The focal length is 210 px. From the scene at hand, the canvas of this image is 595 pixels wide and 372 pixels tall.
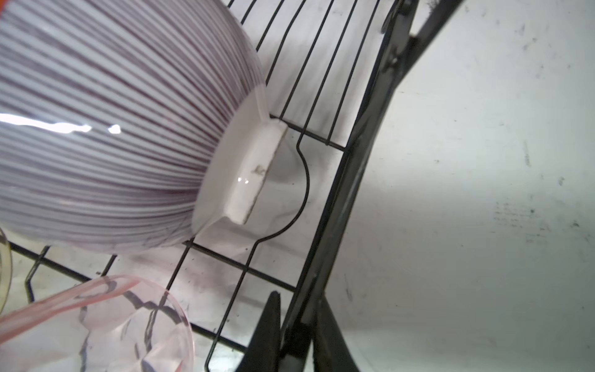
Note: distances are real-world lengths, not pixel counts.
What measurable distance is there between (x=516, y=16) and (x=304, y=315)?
1.103ft

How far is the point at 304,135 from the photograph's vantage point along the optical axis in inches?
6.33

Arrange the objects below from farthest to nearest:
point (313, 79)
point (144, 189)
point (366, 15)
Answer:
point (366, 15), point (313, 79), point (144, 189)

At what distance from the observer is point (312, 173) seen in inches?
6.24

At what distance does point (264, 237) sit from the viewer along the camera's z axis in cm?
14.7

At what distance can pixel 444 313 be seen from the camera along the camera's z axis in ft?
0.481

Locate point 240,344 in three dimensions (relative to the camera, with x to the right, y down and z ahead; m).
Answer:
(-0.036, 0.097, 0.133)

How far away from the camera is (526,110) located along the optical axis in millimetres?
190

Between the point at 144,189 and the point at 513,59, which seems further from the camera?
the point at 513,59

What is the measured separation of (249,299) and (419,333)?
0.118m

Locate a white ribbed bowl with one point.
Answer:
(112, 129)

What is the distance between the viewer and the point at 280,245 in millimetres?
147

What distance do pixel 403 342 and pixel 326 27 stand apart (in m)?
0.236

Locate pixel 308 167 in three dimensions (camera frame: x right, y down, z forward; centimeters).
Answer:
(0.9, -1.1, 15.9)

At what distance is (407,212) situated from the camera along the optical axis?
161 millimetres

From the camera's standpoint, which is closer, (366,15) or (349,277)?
(349,277)

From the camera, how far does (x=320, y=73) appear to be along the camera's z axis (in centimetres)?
17.1

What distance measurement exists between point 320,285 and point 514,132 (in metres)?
0.230
